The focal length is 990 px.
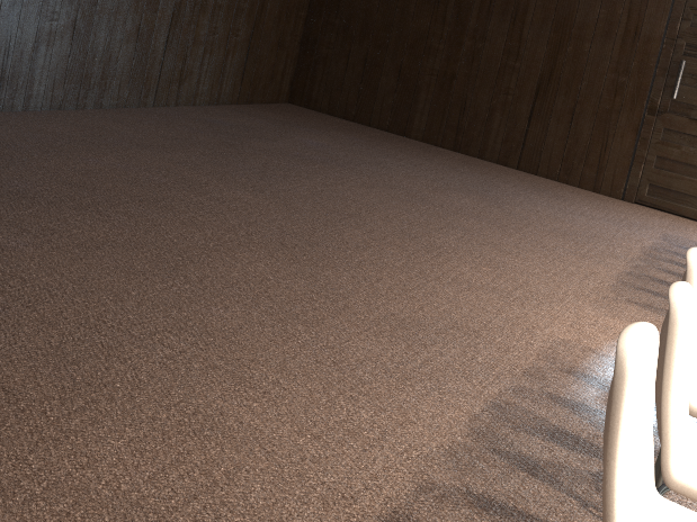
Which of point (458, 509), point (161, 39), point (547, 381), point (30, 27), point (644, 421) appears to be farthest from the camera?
point (161, 39)

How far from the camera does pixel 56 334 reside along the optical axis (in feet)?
12.4

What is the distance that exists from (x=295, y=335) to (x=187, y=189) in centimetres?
228

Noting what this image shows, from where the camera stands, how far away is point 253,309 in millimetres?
4545

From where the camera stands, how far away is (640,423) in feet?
8.26

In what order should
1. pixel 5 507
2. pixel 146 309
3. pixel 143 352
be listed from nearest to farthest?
pixel 5 507
pixel 143 352
pixel 146 309

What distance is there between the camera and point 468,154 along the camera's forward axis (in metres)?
10.6

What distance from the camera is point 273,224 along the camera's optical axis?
603 cm

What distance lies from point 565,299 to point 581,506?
8.35ft

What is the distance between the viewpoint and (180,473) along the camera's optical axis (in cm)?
308

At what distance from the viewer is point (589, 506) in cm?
355

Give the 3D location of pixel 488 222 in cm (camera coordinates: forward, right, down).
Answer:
(755, 104, -30)

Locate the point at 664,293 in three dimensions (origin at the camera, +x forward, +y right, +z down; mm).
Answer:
(6698, 2039, 185)

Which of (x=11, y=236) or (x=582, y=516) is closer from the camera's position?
(x=582, y=516)

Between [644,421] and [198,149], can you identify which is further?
[198,149]

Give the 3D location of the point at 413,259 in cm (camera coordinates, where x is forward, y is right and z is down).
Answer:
(603, 39, -2)

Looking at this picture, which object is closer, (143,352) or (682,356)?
(682,356)

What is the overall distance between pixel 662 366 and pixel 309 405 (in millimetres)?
1389

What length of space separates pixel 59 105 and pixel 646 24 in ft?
18.5

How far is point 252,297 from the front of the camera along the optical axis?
185 inches

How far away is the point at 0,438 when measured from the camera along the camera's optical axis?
3.00 meters

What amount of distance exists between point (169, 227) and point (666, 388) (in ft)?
10.8

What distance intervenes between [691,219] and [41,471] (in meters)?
8.15
